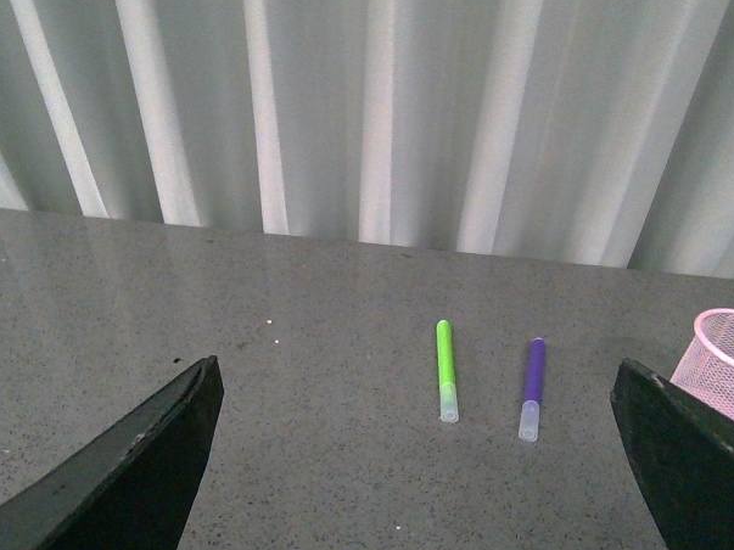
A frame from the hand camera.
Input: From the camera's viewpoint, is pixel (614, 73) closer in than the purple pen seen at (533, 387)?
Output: Nope.
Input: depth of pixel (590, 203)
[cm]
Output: 65.8
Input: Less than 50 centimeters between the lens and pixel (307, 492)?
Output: Yep.
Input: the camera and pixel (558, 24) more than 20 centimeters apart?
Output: Yep.
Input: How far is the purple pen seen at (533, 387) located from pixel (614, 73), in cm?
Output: 39.2
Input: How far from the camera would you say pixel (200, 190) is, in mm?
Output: 710
